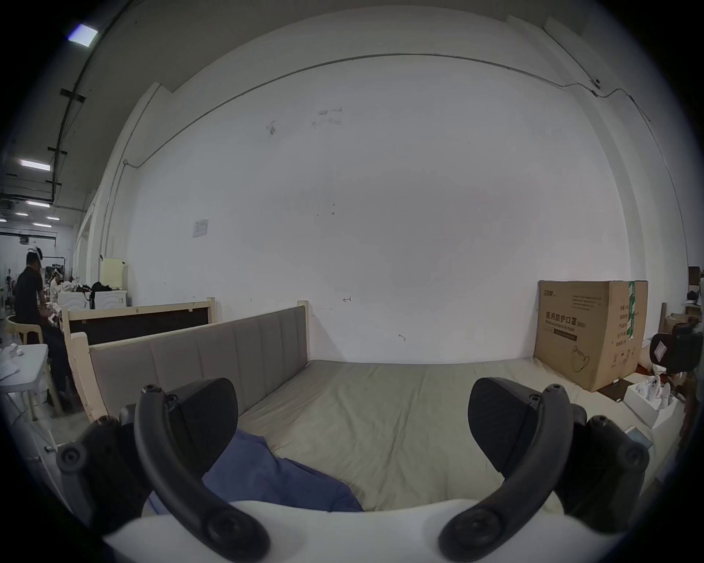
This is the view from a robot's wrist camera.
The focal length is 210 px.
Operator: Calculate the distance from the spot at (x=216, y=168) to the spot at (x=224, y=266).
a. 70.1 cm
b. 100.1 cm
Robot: b
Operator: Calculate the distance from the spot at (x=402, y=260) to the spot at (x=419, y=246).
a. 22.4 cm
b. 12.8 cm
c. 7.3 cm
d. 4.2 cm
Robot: b
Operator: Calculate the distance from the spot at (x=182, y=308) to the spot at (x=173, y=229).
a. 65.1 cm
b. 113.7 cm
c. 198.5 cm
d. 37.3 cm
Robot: b
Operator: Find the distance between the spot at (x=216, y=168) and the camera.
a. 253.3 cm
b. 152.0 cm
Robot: b
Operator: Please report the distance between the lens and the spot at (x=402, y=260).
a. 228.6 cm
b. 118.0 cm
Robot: b
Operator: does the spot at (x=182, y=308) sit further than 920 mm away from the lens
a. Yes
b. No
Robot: a
